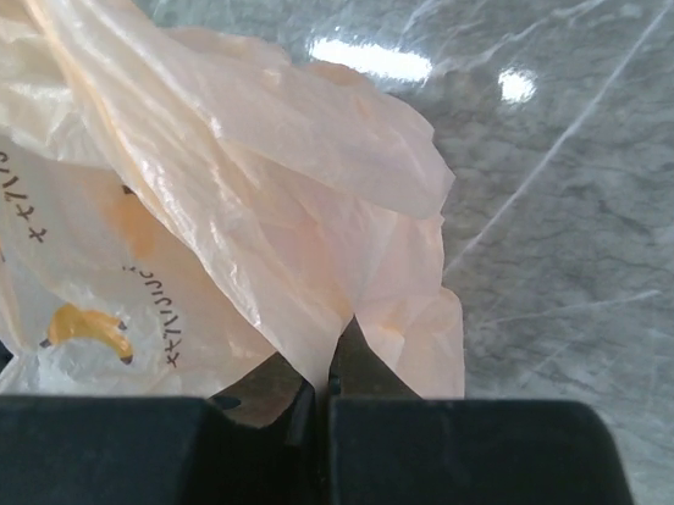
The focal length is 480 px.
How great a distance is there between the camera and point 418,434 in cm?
3.2

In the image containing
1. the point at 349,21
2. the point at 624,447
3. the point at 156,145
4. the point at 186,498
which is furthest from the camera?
the point at 349,21

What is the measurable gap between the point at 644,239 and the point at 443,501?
0.25 metres

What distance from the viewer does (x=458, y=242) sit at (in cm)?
27.8

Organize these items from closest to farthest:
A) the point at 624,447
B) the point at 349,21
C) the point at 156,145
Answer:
the point at 156,145 < the point at 624,447 < the point at 349,21

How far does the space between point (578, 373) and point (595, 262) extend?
0.205ft

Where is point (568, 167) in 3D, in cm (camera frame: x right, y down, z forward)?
(11.8, -4.3, 24.2)

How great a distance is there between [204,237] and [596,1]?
0.729ft

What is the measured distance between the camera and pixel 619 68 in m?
0.22

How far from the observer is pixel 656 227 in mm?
227

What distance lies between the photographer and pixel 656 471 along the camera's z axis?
24.6 centimetres

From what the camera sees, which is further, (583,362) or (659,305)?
(583,362)

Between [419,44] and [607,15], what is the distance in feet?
0.31

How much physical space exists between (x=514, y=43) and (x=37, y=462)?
0.882 feet

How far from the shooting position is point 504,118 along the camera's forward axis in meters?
0.25

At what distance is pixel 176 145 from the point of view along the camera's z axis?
4.55 inches

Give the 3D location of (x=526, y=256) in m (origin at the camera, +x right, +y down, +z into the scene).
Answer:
(0.104, 0.002, 0.260)

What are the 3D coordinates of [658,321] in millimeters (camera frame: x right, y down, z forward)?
(161, 35, 234)

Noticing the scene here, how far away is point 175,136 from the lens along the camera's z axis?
116 mm

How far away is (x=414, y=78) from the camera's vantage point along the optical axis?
0.897ft

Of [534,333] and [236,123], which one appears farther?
[534,333]

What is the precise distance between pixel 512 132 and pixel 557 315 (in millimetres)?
102

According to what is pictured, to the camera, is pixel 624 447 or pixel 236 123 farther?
pixel 624 447
